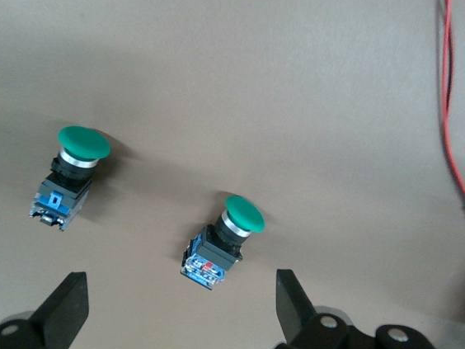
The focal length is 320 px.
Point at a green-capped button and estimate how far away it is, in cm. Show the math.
Position in the image: (244, 214)
Edges: (227, 198), (261, 231)
Apparent span = sqrt((261 - 227)^2 + (231 - 198)^2) = 47 px
Physical span: about 3.8 cm
Depth = focal length * physical span / apparent span = 320 * 3.8 / 47 = 25.9 cm
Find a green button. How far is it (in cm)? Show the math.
Position in the image: (82, 143)
Edges: (59, 137), (110, 151)
Apparent span = sqrt((110 - 59)^2 + (151 - 137)^2) = 53 px
Physical span: about 3.7 cm
Depth = focal length * physical span / apparent span = 320 * 3.7 / 53 = 22.3 cm
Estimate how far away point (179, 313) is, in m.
0.319
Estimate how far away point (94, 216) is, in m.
0.287
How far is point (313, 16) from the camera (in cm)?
23.3
